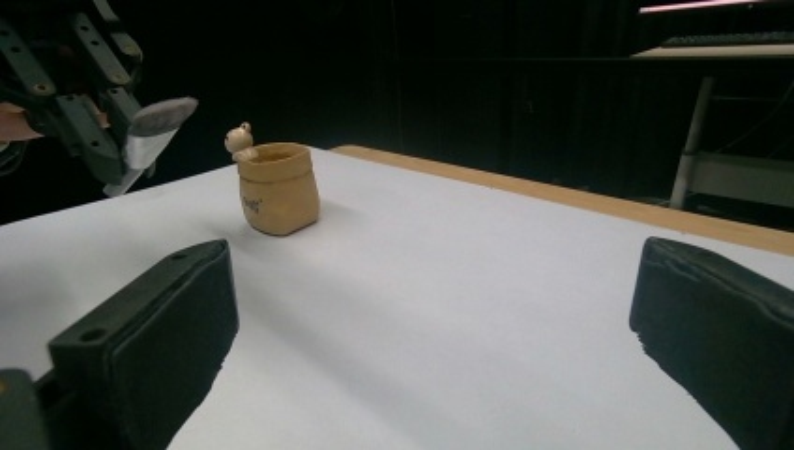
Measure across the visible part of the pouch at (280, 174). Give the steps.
Actual size: about 7.3 cm
Edge pixels: (240, 186), (312, 166)
Size in pixels = sqrt((312 - 240)^2 + (186 - 166)^2) = 75 px
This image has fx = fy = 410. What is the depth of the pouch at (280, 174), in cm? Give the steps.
Distance = focal length * actual size / size in pixels = 410 * 7.3 / 75 = 39.9 cm
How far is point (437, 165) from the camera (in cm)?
64.7
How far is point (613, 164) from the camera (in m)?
1.941
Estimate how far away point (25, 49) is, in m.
0.188
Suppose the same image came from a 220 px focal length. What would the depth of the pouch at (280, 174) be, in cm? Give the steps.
Distance = focal length * actual size / size in pixels = 220 * 7.3 / 75 = 21.4 cm
